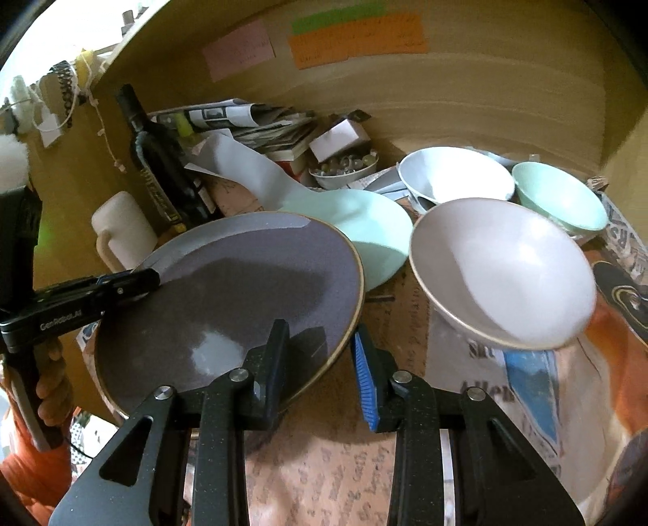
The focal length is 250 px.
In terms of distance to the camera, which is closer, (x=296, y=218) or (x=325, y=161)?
(x=296, y=218)

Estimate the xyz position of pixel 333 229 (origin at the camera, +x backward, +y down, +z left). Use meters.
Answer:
(-0.172, -0.027, -0.011)

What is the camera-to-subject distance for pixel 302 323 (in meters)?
0.13

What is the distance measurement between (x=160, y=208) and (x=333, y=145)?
0.26 m

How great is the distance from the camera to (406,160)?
28.4cm

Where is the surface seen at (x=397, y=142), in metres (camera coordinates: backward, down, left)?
(-0.344, -0.197, -0.125)

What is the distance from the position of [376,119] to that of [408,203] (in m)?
0.15

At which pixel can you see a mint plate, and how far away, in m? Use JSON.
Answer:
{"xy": [364, 226], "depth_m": 0.282}

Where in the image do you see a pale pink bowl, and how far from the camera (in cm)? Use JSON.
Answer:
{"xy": [502, 266], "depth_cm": 18.1}

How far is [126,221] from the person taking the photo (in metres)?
0.28

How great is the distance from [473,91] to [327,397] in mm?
403

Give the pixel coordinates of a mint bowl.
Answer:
(558, 194)

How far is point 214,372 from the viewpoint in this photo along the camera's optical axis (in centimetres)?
12.0

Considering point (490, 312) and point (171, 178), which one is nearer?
point (490, 312)

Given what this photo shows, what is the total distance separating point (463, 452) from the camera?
49 mm

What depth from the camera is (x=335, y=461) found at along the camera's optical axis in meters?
0.12

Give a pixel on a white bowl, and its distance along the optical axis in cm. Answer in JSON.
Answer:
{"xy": [453, 173], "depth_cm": 28.5}

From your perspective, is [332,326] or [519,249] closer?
[332,326]

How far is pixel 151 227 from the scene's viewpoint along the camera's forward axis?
1.085 feet

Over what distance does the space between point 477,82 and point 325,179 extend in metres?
0.27

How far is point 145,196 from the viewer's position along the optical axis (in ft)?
1.14
